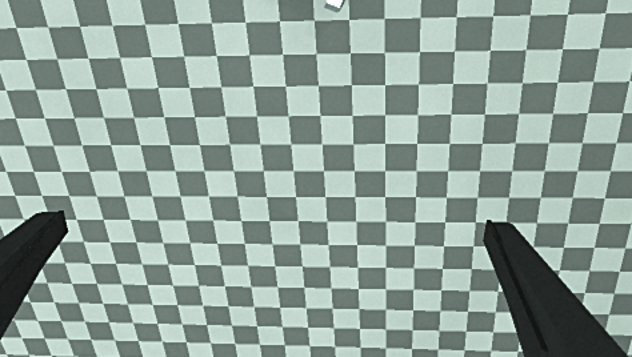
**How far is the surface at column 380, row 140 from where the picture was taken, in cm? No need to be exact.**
~31 centimeters

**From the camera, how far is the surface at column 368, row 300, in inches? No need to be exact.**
~15 inches

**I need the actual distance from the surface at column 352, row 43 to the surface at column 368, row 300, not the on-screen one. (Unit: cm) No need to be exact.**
~18 centimeters

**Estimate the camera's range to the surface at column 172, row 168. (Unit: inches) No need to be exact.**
~13 inches

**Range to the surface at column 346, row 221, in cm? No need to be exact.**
~35 centimeters

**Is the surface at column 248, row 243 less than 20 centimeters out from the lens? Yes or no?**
no

